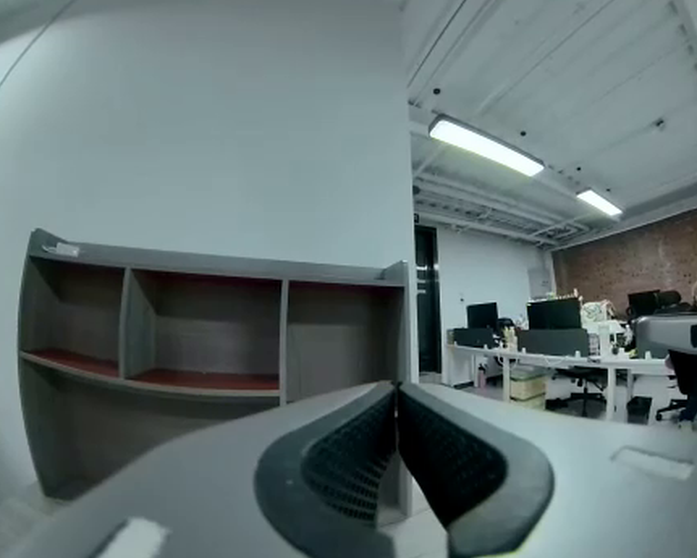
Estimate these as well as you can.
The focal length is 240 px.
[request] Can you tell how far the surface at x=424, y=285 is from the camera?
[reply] about 377.7 cm
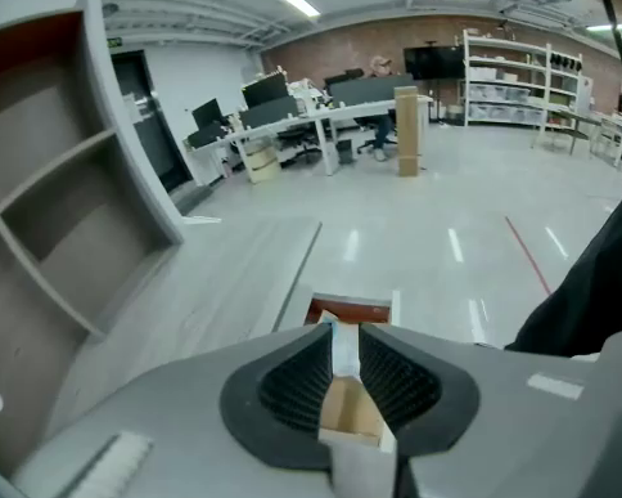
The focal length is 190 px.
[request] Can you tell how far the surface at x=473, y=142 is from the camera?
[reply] about 209.7 cm
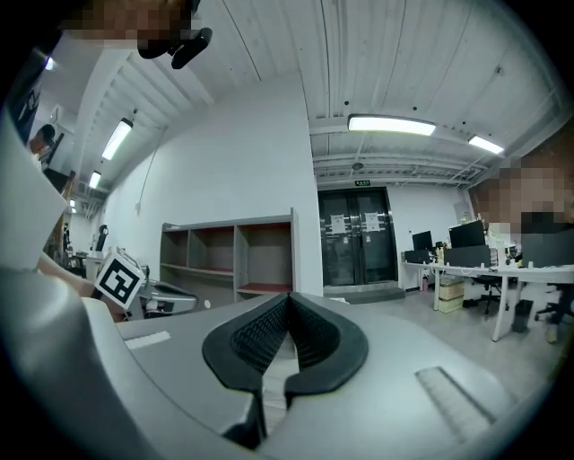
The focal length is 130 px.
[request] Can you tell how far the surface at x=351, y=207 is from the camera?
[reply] about 328.4 cm
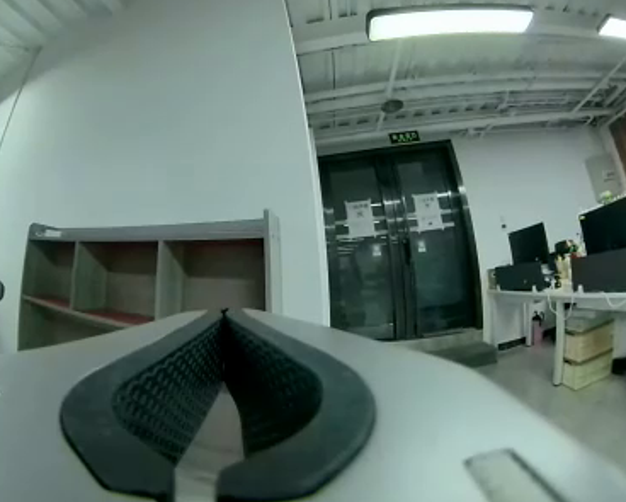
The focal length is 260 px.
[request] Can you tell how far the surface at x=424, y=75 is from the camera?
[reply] about 216.9 cm
